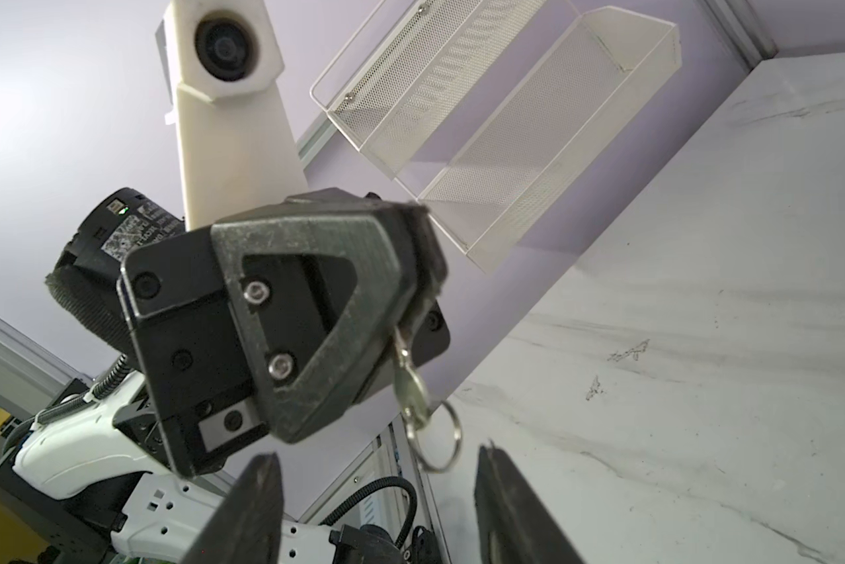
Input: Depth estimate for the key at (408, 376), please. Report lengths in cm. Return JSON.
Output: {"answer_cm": 10.0}
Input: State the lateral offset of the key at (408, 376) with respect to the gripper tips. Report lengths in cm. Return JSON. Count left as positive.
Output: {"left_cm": -0.9}
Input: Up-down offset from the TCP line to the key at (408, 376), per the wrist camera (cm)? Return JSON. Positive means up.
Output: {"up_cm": 1.3}
